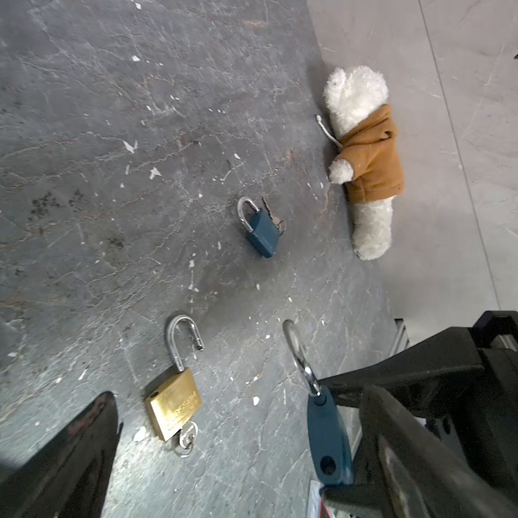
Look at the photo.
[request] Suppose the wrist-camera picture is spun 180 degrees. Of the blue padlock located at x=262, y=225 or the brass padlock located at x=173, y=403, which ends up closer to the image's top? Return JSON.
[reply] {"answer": "the brass padlock"}
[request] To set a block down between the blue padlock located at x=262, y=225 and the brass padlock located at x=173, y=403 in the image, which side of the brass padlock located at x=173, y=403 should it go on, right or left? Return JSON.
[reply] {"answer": "right"}
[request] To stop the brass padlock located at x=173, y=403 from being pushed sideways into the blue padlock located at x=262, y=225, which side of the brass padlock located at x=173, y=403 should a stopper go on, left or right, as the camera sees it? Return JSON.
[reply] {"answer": "right"}
